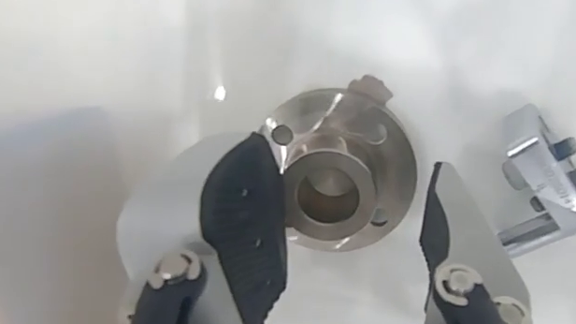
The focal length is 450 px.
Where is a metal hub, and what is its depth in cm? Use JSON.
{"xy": [346, 156], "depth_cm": 13.4}
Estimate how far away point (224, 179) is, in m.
0.110
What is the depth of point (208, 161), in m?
0.113
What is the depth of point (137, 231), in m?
0.102
